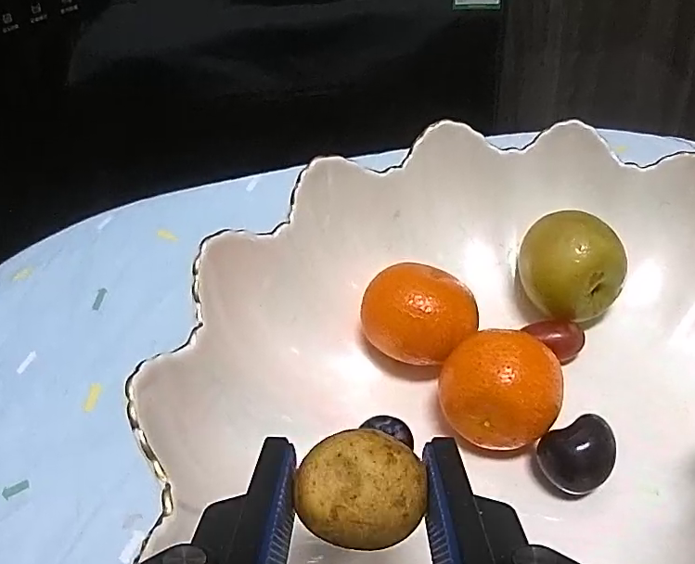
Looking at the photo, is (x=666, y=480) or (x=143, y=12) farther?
(x=143, y=12)

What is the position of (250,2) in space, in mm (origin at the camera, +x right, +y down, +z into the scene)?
(-78, -225, 415)

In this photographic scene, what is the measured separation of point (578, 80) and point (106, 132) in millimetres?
451

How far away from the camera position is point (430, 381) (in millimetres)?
229

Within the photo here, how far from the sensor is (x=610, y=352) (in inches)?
9.10

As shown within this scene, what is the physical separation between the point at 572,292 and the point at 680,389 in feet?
0.220

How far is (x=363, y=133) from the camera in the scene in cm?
51.9

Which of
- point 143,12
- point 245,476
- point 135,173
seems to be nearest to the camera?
point 245,476

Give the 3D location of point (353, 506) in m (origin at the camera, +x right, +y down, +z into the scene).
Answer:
(0.001, 0.042, 0.102)

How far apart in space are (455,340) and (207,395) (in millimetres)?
95

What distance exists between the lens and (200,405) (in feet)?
0.575

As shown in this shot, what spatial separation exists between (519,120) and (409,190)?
0.339 metres

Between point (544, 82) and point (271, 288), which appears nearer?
point (271, 288)

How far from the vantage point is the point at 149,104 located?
460 mm

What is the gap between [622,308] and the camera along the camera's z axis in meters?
0.243

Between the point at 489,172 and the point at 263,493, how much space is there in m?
0.198

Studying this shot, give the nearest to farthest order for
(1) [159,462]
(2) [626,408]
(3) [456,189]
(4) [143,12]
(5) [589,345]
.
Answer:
(1) [159,462]
(2) [626,408]
(5) [589,345]
(3) [456,189]
(4) [143,12]

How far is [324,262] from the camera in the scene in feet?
0.763

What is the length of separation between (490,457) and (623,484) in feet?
0.176

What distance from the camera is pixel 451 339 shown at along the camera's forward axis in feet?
0.701

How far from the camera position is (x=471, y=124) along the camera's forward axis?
53.0cm

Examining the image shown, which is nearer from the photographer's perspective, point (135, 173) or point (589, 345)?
point (589, 345)

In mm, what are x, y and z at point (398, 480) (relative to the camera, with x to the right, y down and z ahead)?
(10, 38, 105)
